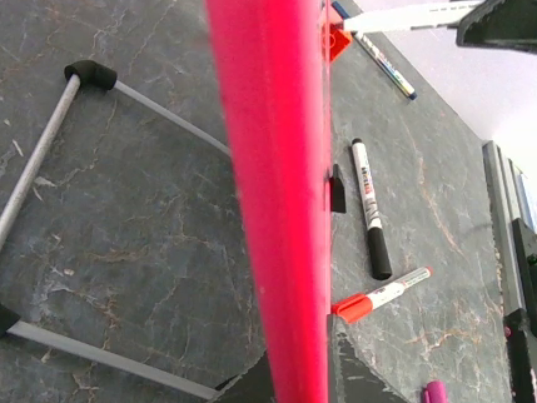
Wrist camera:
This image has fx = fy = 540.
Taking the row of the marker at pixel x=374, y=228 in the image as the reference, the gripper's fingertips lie below it.
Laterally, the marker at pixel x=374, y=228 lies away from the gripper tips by 42 millimeters right.
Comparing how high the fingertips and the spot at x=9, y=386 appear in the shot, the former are higher.
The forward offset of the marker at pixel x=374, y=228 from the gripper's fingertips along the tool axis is 182 millimeters.
